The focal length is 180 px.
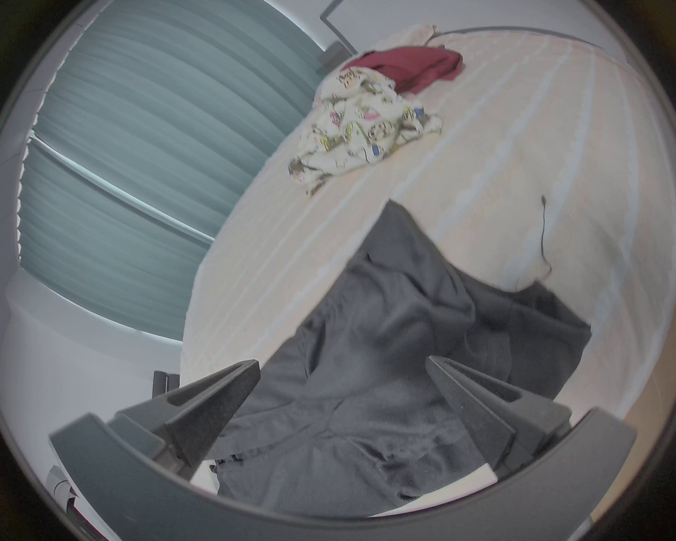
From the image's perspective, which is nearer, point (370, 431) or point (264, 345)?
point (370, 431)

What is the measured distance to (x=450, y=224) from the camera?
0.510ft

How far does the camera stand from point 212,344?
1.442ft

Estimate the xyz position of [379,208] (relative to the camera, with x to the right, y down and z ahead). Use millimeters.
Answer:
(53, -78, 221)

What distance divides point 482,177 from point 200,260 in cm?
193.9

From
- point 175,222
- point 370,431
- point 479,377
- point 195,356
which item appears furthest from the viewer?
point 175,222

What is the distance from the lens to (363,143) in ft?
0.812

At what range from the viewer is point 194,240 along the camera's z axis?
132.2 cm

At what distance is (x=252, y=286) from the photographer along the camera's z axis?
0.374 metres

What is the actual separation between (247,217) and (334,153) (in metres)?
0.507

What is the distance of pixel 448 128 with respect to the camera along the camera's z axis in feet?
0.632

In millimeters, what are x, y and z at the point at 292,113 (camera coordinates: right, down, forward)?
(-352, -1200, 1108)

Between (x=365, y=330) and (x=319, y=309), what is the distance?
7.2 cm

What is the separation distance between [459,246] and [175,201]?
5.735 feet

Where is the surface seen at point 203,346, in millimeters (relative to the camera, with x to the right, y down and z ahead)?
(-445, 249, 494)

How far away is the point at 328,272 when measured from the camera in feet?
0.774

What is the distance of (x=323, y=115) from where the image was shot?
313 mm

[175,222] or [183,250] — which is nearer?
[175,222]

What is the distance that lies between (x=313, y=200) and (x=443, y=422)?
1.202ft

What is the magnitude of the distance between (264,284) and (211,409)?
1.025ft

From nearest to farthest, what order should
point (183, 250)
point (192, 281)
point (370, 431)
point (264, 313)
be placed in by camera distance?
1. point (370, 431)
2. point (264, 313)
3. point (183, 250)
4. point (192, 281)

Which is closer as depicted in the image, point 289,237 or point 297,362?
point 297,362

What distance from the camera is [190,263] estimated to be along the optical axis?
1.423 metres
